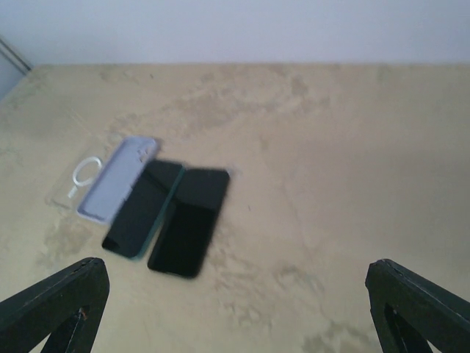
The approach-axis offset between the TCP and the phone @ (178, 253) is 19.4 cm.
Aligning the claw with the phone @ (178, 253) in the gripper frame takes 7.0 cm to the left and 16.2 cm down.
